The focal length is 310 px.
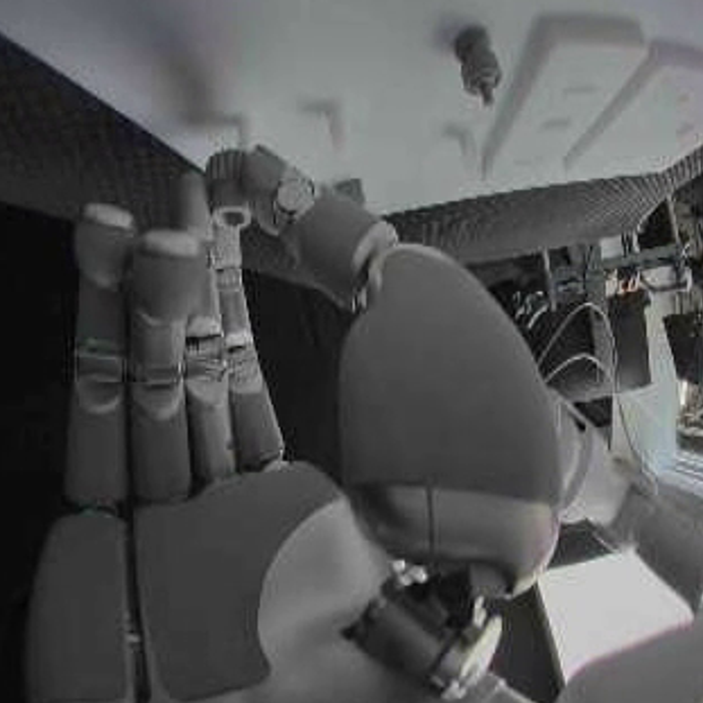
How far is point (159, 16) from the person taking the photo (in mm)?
51

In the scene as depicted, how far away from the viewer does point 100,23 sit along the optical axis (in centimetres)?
4.3

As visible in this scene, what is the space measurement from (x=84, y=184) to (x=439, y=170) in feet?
0.73

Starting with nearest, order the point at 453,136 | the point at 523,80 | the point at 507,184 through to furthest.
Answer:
the point at 523,80
the point at 453,136
the point at 507,184

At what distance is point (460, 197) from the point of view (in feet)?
0.78

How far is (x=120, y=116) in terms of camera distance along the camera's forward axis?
3.26 inches

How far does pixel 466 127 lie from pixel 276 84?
0.10m

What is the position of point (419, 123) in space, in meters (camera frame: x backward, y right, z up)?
(-0.132, 0.037, 0.088)

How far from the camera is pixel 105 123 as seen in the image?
0.269 ft

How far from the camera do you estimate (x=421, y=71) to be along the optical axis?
0.10 m

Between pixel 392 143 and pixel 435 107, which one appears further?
pixel 392 143

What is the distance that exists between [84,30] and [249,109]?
69 millimetres

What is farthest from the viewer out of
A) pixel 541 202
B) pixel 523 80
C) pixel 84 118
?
pixel 541 202

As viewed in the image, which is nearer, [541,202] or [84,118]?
[84,118]

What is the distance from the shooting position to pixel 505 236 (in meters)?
0.41

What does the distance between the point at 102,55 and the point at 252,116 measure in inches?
2.53

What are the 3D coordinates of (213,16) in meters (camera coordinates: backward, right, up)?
(-0.058, -0.036, 0.076)

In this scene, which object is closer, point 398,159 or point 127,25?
point 127,25

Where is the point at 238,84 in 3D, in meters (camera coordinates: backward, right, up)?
(-0.087, -0.039, 0.078)

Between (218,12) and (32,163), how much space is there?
0.12m

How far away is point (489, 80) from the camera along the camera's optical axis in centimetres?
8.2

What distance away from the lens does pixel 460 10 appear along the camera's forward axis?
7.0 centimetres
